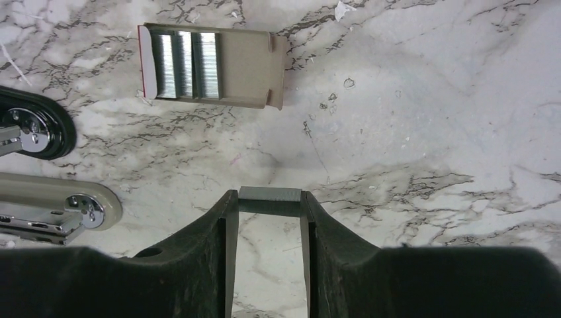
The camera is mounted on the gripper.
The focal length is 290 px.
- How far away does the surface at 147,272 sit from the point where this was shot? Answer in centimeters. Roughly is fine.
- About 4 centimeters.
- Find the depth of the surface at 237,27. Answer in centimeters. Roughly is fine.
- Its depth is about 15 centimeters.
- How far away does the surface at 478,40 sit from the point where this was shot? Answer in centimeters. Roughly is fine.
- The surface at 478,40 sits about 15 centimeters away.
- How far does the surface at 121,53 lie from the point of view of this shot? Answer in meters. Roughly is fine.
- That's 0.16 meters.
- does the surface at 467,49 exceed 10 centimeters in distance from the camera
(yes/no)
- Yes
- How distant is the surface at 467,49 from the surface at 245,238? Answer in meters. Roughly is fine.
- Approximately 0.18 meters.
